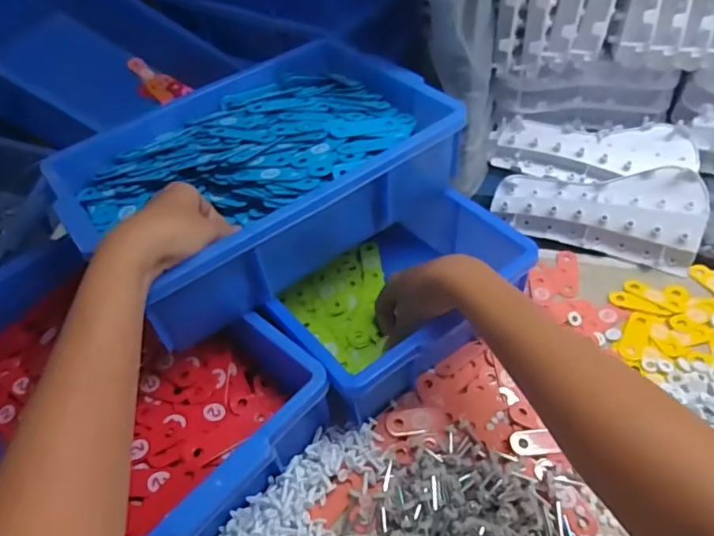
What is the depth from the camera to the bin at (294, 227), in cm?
57.1
